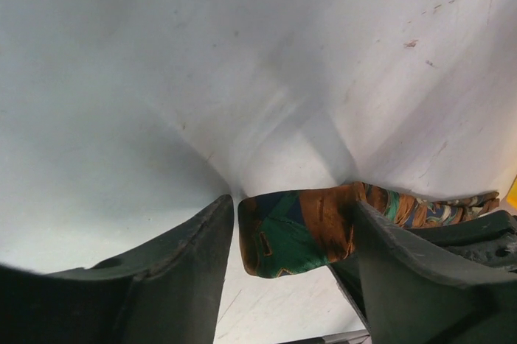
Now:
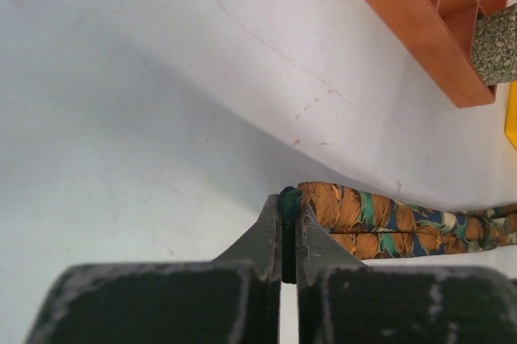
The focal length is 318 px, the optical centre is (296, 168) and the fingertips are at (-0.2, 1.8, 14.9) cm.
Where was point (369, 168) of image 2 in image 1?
[439, 115]
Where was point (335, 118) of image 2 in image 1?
[464, 35]
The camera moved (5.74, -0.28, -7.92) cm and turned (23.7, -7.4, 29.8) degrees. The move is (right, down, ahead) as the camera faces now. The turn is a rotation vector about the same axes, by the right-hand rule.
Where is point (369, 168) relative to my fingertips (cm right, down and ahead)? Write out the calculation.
Same point in image 1: (439, 115)
Lens distortion: small
Corrected for the turn = (439, 115) rotated by (-23.7, 7.4, -29.8) degrees = (471, 165)
Shift in x = 471 − 369 = 102 px
Pixels from centre = 471 − 296 = 175 px
Depth = (focal length × move right − pixels from centre × move ahead) ÷ shift = (318 × 5.74 − 175 × (-7.92)) ÷ 102 = (1825.32 − (-1386)) ÷ 102 = 3211.32 ÷ 102 = 31.5 cm
Right of the camera = (x − centre x) × depth ÷ focal length = (369 − 296) × 31.5 ÷ 318 = 7.2 cm
Down from the camera = (y − centre y) × depth ÷ focal length = (168 − 168) × 31.5 ÷ 318 = 0.0 cm
Offset = (right, down, depth) − fingertips = (7.2, 0.0, 31.5) − (-0.2, 1.8, 14.9) = (7.4, -1.8, 16.6) cm
Between the fingers? no
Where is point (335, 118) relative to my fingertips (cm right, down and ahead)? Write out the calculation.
Same point in image 1: (464, 35)
Lens distortion: small
Corrected for the turn = (464, 35) rotated by (-23.7, 7.4, -29.8) degrees = (440, 95)
Shift in x = 440 − 335 = 105 px
Pixels from centre = 440 − 296 = 144 px
Depth = (focal length × move right − pixels from centre × move ahead) ÷ shift = (318 × 5.74 − 144 × (-7.92)) ÷ 105 = (1825.32 − (-1140.48)) ÷ 105 = 2965.8 ÷ 105 = 28.2 cm
Right of the camera = (x − centre x) × depth ÷ focal length = (335 − 296) × 28.2 ÷ 318 = 3.5 cm
Down from the camera = (y − centre y) × depth ÷ focal length = (118 − 168) × 28.2 ÷ 318 = -4.4 cm
Offset = (right, down, depth) − fingertips = (3.5, -4.4, 28.2) − (-0.2, 1.8, 14.9) = (3.7, -6.2, 13.3) cm
Between the fingers? no
